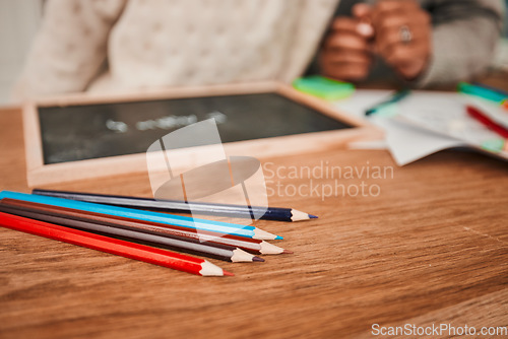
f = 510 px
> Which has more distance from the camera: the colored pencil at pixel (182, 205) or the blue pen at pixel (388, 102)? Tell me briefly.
Probably the blue pen.
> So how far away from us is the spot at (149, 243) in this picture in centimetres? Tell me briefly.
28.3 cm, roughly.
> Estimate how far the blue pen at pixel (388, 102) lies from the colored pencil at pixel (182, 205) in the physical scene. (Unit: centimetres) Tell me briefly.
About 28.6 cm.
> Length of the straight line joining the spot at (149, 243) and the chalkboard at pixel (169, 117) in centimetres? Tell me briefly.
It comes to 18.8 cm.
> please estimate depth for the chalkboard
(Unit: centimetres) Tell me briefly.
The chalkboard sits about 44.9 cm away.
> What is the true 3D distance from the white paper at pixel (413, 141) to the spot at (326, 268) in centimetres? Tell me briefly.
18.8 cm
